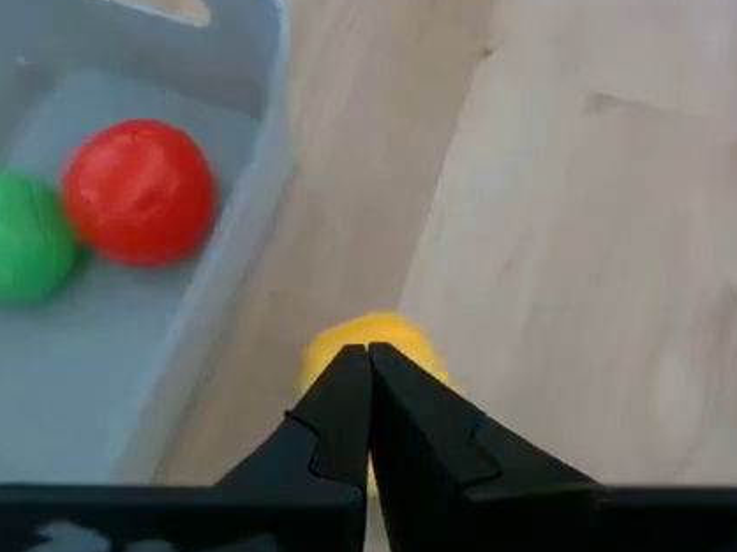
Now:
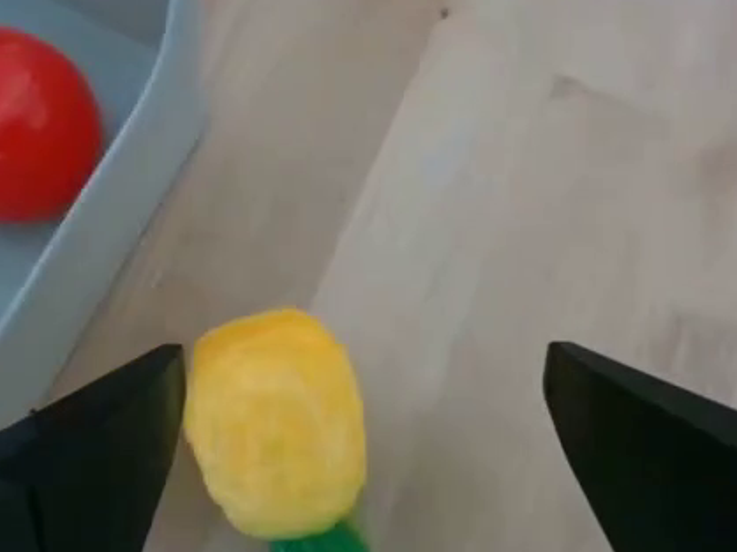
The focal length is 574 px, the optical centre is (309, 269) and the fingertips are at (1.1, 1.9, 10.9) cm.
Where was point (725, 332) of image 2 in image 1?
out of view
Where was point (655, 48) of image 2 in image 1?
[682, 55]
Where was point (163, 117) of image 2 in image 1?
[266, 172]
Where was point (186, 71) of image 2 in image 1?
[282, 132]
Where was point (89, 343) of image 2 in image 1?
[222, 350]
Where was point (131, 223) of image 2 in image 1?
[246, 255]
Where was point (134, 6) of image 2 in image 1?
[232, 87]
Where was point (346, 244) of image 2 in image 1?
[422, 253]
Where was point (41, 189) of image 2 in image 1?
[175, 238]
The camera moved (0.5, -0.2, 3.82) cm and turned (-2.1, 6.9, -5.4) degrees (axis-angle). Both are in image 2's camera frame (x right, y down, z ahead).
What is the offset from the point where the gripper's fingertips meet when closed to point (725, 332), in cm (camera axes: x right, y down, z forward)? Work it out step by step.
Match in image 1: out of view, so can't triangulate
Depth ≈ 18.8 cm
Right of the camera ≈ 13.8 cm
Down from the camera ≈ 2.1 cm
From the fingertips = (right, down, depth) - fingertips = (13.8, 2.1, 18.8) - (1.1, 1.9, 10.9) = (12.7, 0.2, 7.9) cm
Is that point where the fingertips would close? no
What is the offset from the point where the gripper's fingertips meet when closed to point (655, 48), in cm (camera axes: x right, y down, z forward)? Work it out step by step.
Match in image 1: (682, 55)
Lens distortion: small
With the camera's turn undone = (682, 55) rotated by (2.1, -6.9, 5.4) degrees = (612, 78)
Disparity in x = 612 - 655 = -43 px
Pixels from centre = 612 - 309 = 303 px
Depth = (focal length · move right - pixels from centre · move ahead) / disparity = (574 · 0.5 - 303 · 3.82) / (-43) = (287 - 1157.46) / (-43) = -870.46 / (-43) = 20.2 cm
Right of the camera ≈ 12.3 cm
Down from the camera ≈ -7.9 cm
From the fingertips = (right, down, depth) - fingertips = (12.3, -7.9, 20.2) - (1.1, 1.9, 10.9) = (11.2, -9.8, 9.3) cm
Is that point where the fingertips would close? no
